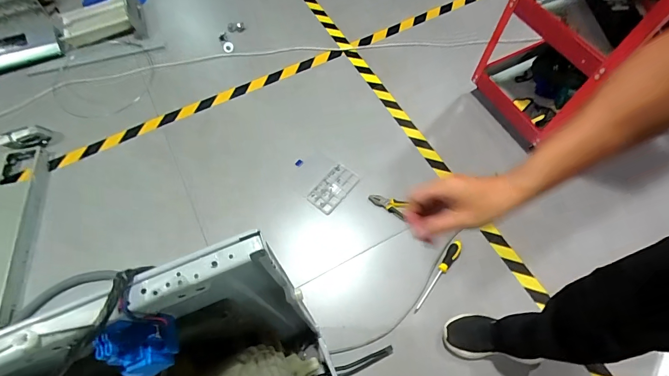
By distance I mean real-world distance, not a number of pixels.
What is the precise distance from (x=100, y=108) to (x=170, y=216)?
0.515 meters

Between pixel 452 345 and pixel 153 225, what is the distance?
1056 mm

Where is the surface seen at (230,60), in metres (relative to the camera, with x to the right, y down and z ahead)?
(-0.422, -0.522, 1.430)

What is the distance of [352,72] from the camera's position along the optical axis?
1357mm

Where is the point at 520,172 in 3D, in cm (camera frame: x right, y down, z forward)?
(19.8, -1.7, 37.2)

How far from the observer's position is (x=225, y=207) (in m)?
1.129

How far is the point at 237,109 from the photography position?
128.6 centimetres

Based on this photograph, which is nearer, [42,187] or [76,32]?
[42,187]

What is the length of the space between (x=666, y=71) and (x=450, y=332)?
2.568ft

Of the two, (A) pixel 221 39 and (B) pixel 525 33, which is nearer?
(B) pixel 525 33

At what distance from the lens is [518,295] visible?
1.000 metres

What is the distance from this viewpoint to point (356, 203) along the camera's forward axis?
1.232 m

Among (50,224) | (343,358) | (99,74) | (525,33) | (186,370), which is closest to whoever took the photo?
(186,370)

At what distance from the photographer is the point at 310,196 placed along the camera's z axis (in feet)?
3.770

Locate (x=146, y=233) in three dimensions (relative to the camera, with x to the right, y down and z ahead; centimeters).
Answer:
(-66.7, 16.3, 124.4)

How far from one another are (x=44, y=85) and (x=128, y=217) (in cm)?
63.8

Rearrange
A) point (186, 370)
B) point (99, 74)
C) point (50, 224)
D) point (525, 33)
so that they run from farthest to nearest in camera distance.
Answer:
1. point (99, 74)
2. point (525, 33)
3. point (50, 224)
4. point (186, 370)

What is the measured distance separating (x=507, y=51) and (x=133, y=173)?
4.537 feet

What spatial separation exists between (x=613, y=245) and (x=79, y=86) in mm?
2050

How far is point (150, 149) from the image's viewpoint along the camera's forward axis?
1246mm

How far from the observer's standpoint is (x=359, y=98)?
52.11 inches

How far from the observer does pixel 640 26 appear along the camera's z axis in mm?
726

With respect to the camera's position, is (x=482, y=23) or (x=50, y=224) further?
(x=482, y=23)
